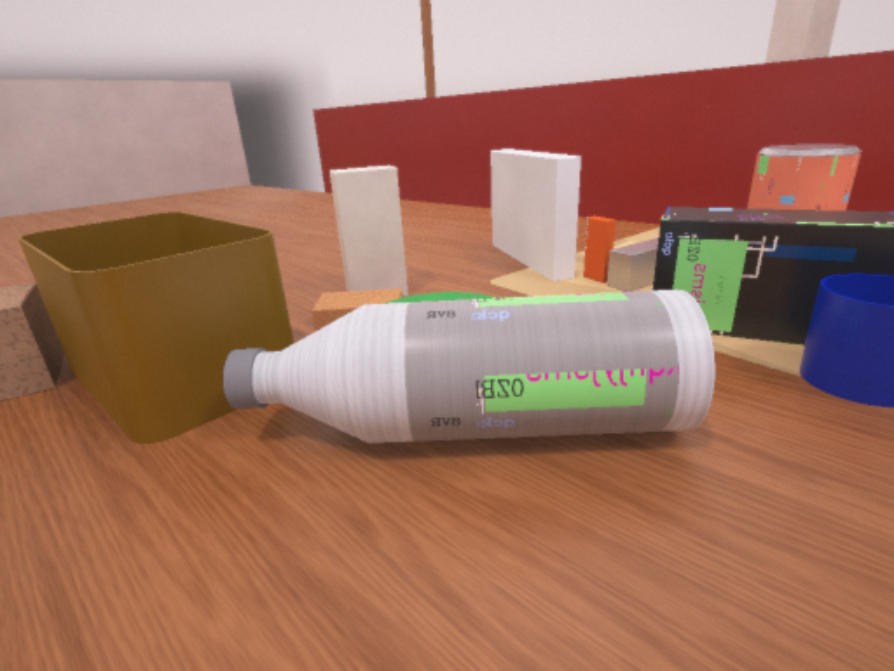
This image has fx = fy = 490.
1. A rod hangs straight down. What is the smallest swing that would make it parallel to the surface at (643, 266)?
0 deg.
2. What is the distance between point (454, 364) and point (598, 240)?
0.296m.
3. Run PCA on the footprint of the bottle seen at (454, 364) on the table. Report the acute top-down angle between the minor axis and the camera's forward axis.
0 deg.
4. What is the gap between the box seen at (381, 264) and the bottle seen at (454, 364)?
0.171m.
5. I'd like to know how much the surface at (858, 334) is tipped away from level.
90 deg.
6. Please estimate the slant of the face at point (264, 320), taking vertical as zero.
0 deg.
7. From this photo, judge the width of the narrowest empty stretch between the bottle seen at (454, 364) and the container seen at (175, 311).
0.022m.
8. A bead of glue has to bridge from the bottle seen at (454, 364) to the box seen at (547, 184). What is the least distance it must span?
0.202m.
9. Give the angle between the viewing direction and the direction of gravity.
66 deg.
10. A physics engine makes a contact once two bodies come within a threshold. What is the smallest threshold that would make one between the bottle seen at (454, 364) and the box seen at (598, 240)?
0.193m.
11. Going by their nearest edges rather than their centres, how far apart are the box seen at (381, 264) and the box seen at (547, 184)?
0.138m.
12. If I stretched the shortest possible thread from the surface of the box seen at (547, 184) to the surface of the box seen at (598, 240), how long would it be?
0.010m.
